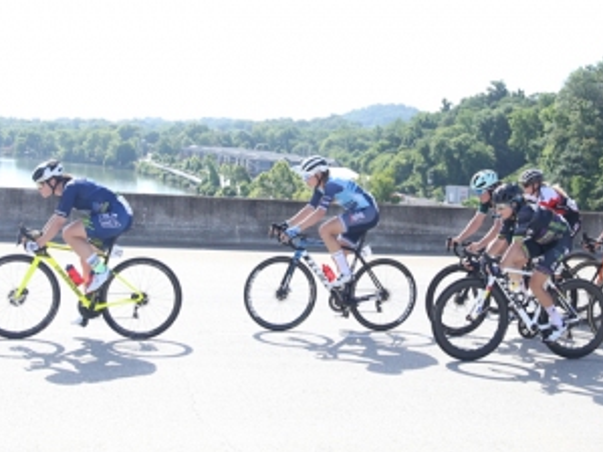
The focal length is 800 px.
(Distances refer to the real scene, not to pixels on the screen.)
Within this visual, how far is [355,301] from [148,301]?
2165 mm

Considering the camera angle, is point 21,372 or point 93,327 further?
point 93,327

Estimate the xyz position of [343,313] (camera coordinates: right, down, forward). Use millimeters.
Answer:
(451, 915, 8549)

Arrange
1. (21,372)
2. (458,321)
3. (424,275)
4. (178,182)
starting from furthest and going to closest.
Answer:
(178,182), (424,275), (458,321), (21,372)

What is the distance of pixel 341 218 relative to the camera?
28.5ft

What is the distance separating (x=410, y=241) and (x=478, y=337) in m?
8.26

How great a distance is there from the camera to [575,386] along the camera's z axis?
6.94 meters

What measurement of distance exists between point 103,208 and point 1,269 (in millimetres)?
1072

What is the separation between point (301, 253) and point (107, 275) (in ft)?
6.49

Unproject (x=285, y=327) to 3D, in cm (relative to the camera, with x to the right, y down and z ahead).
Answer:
(-16, 103, 835)

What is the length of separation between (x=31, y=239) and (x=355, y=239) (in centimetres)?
332

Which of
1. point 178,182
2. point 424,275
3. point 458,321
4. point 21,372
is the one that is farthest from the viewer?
point 178,182

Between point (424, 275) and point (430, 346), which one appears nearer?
point (430, 346)

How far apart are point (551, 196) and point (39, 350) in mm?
5762

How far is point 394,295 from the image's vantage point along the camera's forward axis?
8702 mm

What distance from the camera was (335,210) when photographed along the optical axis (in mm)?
17606

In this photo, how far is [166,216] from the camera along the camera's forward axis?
14859 mm

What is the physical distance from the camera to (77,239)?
7647mm

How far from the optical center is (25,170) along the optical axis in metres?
55.2

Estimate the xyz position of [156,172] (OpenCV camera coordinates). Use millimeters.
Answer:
(-14077, -5265, 77938)

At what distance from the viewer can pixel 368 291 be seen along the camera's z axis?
8660 mm

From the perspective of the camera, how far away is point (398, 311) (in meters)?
8.71
